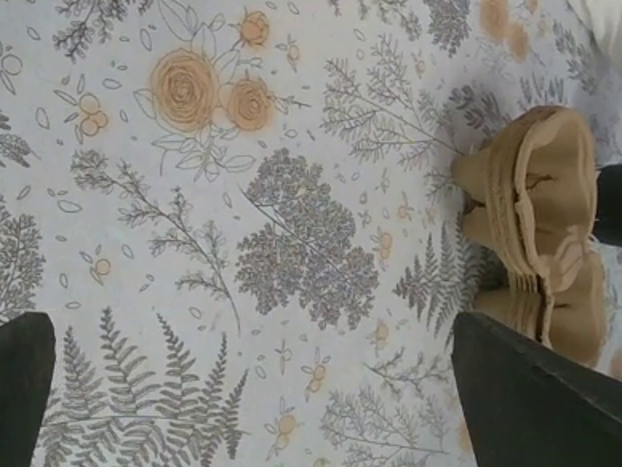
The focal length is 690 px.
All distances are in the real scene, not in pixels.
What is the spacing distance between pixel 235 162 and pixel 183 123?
0.038m

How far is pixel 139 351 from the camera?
0.323 m

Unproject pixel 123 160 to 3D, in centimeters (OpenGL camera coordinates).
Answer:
(-8.5, 3.3, -30.8)

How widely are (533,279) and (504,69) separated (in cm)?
16.6

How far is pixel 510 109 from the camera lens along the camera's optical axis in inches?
21.61

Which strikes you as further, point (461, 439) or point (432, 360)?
point (461, 439)

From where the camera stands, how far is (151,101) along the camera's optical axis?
31.5cm

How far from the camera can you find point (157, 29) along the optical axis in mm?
313

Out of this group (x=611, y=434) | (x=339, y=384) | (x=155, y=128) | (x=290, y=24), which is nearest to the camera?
(x=611, y=434)

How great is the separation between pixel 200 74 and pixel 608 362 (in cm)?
58.3

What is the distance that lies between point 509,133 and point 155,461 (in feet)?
0.966

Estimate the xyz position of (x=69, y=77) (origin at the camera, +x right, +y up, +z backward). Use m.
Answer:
(-0.103, 0.066, -0.285)

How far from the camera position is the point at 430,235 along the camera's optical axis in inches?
19.14

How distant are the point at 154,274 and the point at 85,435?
80 mm

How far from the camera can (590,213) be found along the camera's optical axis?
1.691 feet

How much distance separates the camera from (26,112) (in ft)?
0.896

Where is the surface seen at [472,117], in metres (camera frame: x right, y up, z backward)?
(0.117, 0.085, -0.510)

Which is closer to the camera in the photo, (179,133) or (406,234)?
(179,133)

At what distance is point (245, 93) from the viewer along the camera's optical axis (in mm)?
354

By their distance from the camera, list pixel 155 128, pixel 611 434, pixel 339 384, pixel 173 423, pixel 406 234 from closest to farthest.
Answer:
pixel 611 434
pixel 155 128
pixel 173 423
pixel 339 384
pixel 406 234

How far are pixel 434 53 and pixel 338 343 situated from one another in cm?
20.4

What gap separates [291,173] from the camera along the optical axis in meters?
0.384
